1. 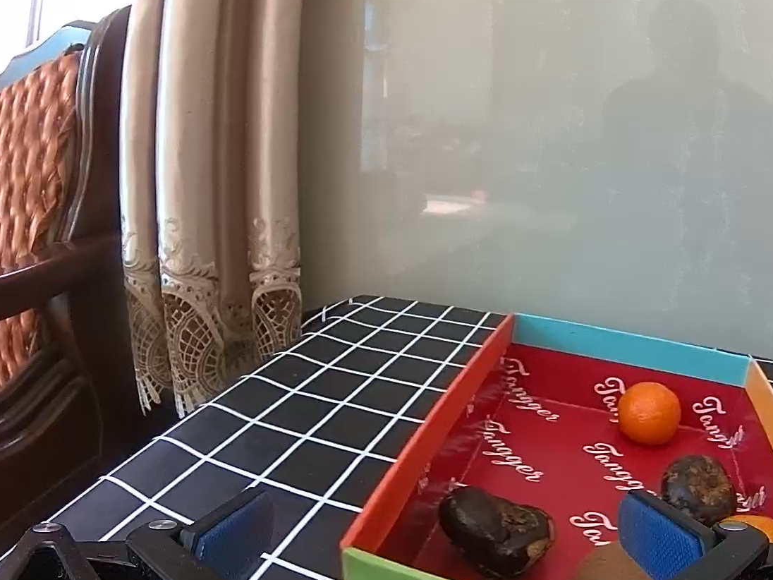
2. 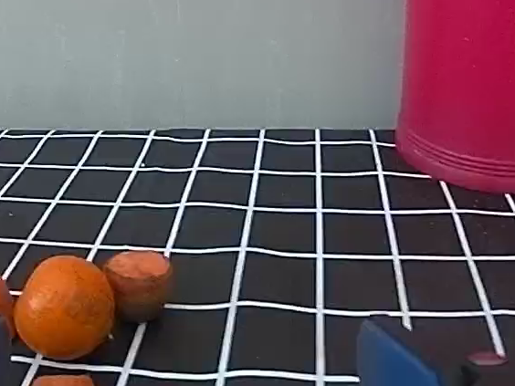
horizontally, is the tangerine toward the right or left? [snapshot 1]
Right
